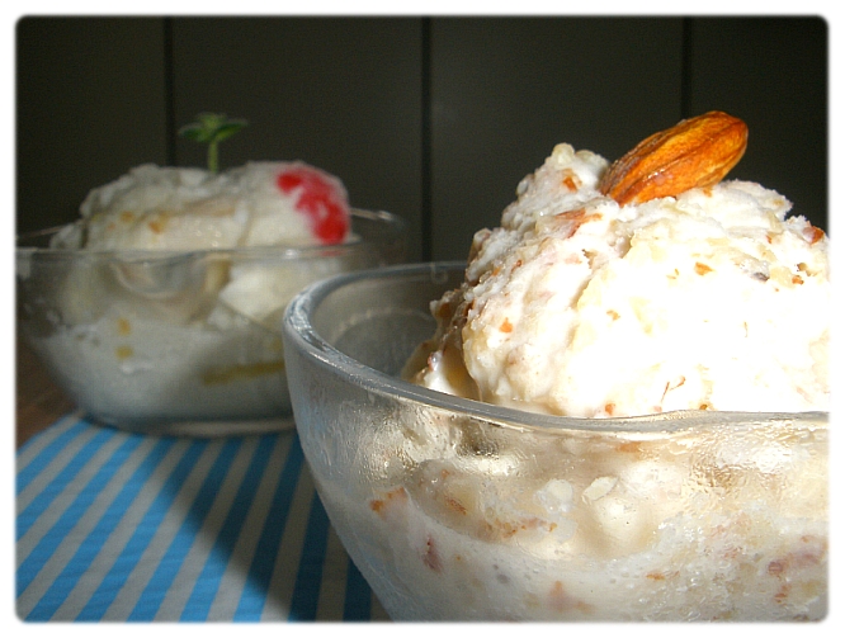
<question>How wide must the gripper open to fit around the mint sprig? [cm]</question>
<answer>The mint sprig is roughly 1.4 centimetres across.</answer>
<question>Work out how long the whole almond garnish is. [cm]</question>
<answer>Tip to tip, the whole almond garnish measures about 2.5 centimetres.</answer>
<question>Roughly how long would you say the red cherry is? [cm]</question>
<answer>From one end to the other, the red cherry is roughly 2.0 centimetres.</answer>
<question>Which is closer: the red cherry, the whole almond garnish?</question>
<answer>Measured from the camera, the closer of the red cherry and the whole almond garnish is the whole almond garnish.</answer>
